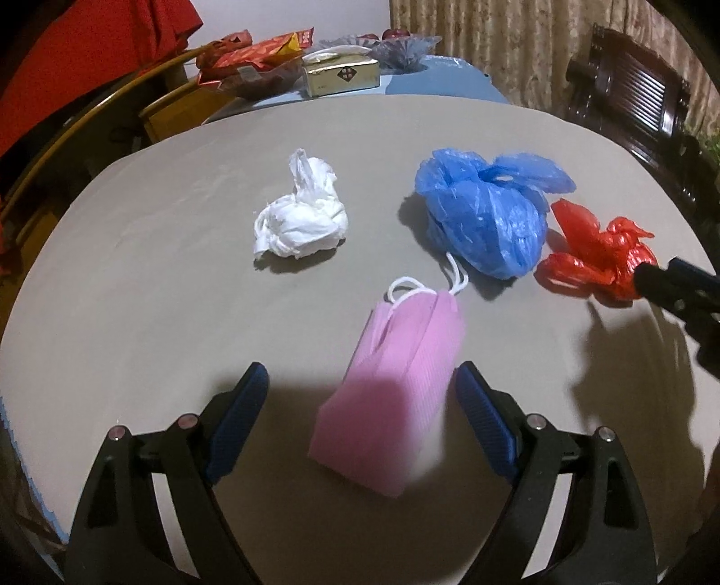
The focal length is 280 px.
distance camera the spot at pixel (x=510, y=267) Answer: 4.7 in
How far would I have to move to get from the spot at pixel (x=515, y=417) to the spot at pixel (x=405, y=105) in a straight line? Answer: 14.3 in
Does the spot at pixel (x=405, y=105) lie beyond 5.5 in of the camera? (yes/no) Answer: yes
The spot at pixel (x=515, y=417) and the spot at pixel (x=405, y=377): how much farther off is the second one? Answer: 1.0 in
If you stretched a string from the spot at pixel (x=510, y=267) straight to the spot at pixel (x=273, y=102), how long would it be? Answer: 18.0 in
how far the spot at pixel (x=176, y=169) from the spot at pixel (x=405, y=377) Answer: 14.9 in
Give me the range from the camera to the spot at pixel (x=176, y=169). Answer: 11.1 in
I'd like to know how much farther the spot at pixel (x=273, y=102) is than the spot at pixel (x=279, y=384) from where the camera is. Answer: 9.7 in
